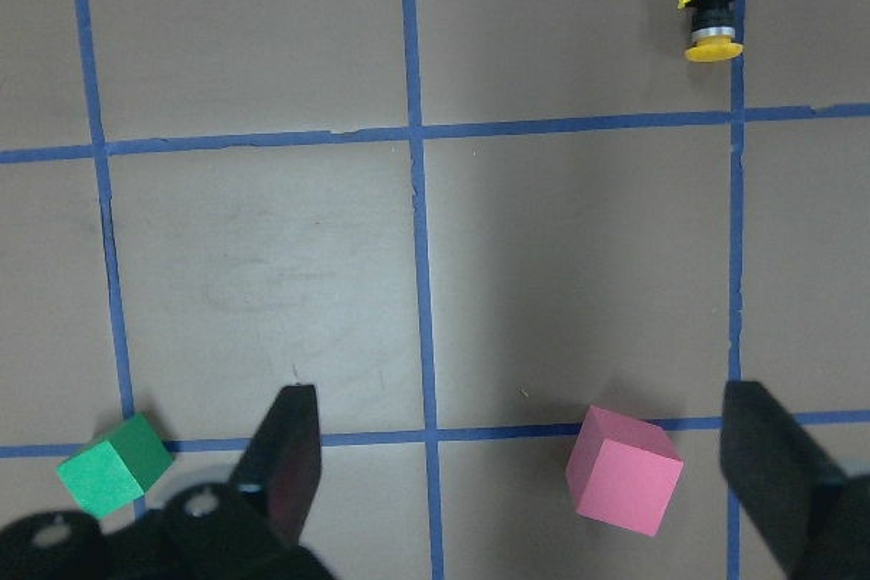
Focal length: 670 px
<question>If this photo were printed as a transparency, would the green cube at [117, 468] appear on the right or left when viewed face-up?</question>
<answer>left</answer>
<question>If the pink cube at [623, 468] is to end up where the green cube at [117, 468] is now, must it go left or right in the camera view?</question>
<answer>left</answer>
